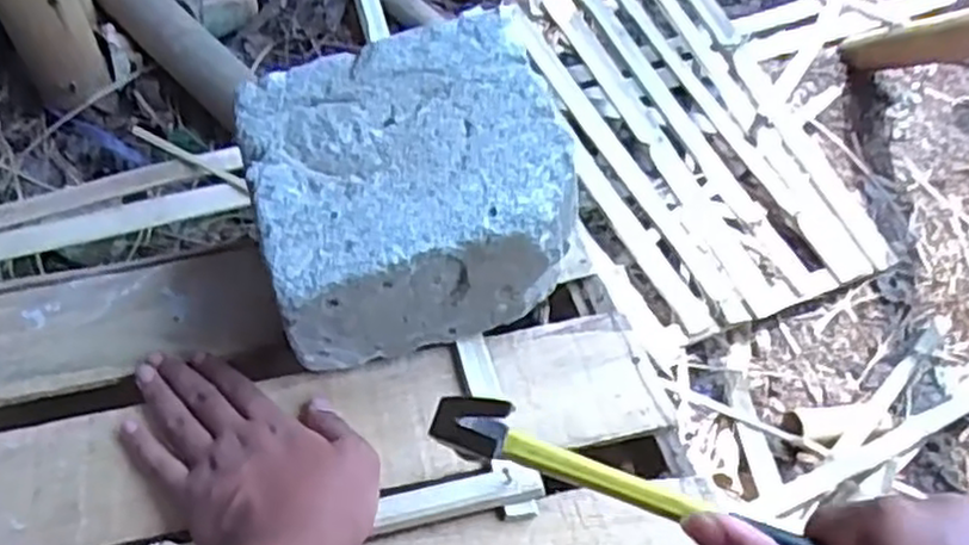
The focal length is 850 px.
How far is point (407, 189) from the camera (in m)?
0.500
